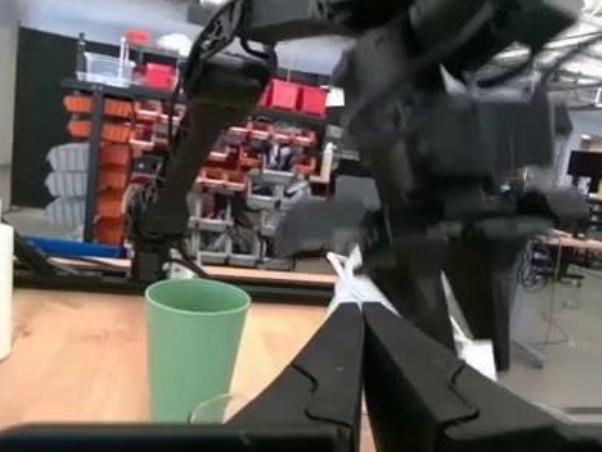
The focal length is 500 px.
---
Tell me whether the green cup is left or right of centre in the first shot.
Left
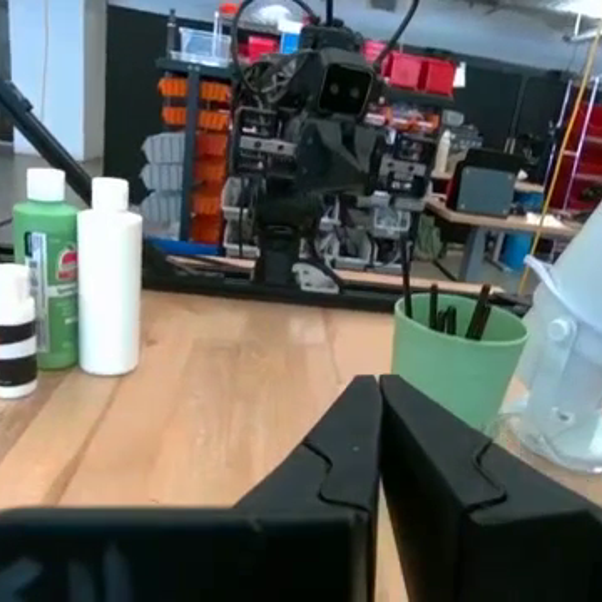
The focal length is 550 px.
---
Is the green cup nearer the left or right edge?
Right
